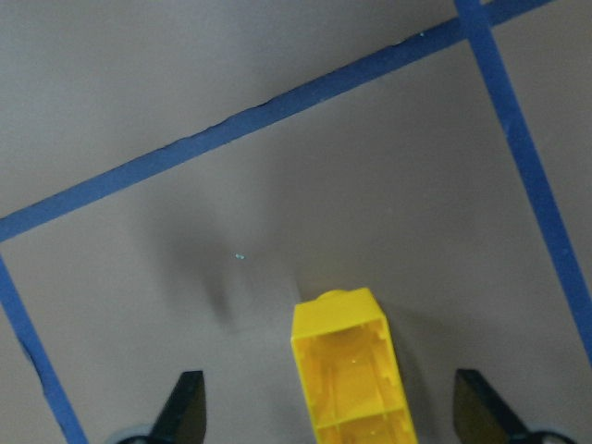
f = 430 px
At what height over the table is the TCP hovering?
About 1.3 inches.
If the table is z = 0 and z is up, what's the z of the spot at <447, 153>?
About 0.0 inches.
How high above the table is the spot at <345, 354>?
About 1.0 inches.
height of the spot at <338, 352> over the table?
About 1.0 inches.
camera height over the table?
About 7.4 inches.
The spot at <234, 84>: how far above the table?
About 0.0 inches.
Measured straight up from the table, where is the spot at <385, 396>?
About 1.9 inches.
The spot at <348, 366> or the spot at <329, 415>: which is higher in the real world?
The spot at <329, 415>.
